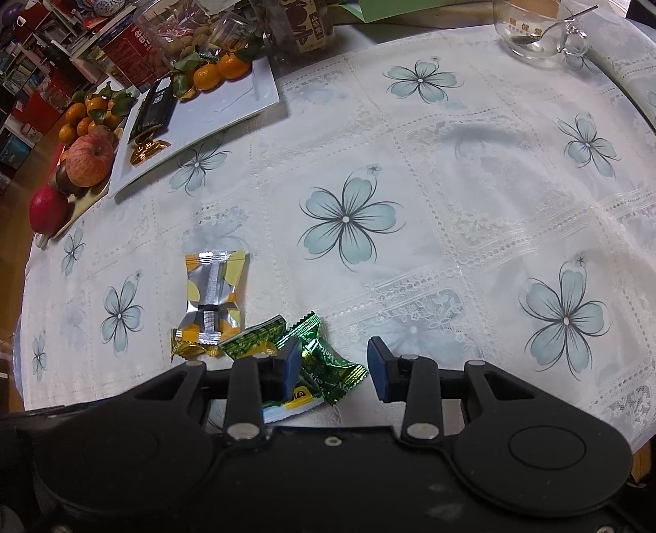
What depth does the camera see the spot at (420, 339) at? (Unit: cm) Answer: Roughly 19.1 centimetres.
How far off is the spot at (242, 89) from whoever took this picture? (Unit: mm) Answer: Roughly 315 millimetres.
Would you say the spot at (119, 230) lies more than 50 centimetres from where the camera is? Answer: No.
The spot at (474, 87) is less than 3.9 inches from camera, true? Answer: No.
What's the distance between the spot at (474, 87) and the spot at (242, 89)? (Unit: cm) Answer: Roughly 26.5 centimetres.
